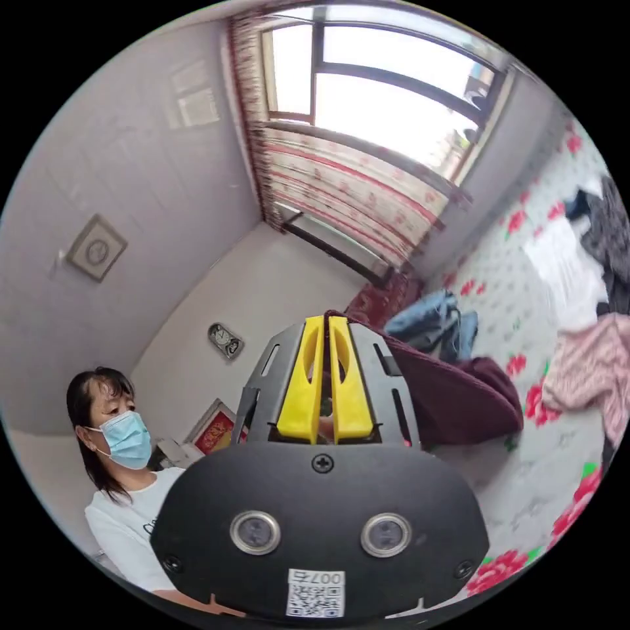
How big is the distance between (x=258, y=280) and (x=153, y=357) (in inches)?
88.21

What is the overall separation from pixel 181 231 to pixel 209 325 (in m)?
1.361

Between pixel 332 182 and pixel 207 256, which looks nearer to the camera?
pixel 332 182

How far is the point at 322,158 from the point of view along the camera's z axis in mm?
1405

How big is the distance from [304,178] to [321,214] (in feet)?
1.640

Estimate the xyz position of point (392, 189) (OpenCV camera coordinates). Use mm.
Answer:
(700, -1183, 1324)

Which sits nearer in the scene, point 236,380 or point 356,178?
point 356,178

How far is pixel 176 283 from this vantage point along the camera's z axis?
2.233 metres

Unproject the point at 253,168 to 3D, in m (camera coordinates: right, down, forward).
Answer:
(-0.788, -1.976, 1.827)

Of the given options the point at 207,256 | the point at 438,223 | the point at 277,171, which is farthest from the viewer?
the point at 207,256

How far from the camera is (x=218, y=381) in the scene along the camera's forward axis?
7.525ft

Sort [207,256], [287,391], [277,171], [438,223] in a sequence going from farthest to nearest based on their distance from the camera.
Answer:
[207,256] > [277,171] > [438,223] > [287,391]

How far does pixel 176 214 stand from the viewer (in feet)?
5.165

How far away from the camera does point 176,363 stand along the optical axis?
2328mm

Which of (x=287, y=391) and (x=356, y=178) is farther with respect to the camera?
(x=356, y=178)

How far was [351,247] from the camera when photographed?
224.5cm

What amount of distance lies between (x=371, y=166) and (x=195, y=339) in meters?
3.031

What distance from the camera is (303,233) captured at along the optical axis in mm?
2059

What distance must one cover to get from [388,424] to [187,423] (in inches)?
127.72

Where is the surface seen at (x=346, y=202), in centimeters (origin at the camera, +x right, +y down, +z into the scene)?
(35.1, -127.8, 173.6)

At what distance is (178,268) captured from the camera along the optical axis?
2092 mm

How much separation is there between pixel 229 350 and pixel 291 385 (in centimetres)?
258.7

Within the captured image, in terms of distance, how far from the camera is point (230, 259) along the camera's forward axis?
2.644m
